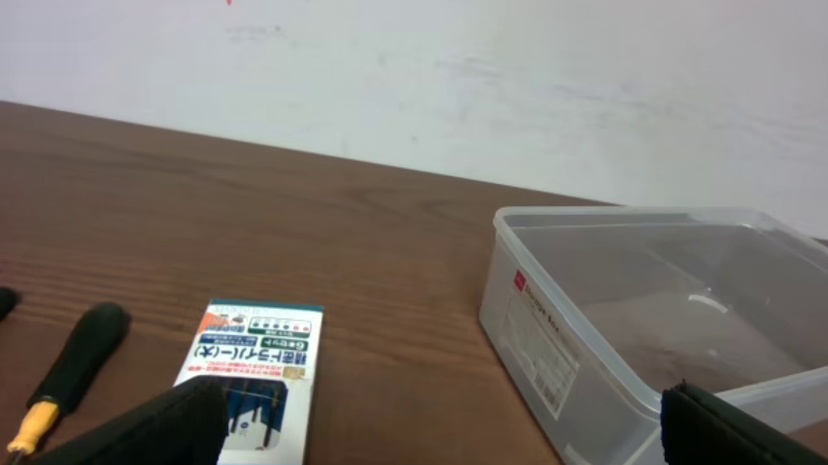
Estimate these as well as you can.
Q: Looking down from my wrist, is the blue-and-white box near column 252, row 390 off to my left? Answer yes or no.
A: yes
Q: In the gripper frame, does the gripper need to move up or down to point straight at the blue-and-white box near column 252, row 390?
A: down
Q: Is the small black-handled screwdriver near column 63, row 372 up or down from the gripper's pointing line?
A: down
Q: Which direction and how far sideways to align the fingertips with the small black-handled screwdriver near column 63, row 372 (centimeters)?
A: left 21.4 cm
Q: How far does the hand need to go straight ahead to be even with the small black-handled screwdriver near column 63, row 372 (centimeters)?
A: 12.1 cm
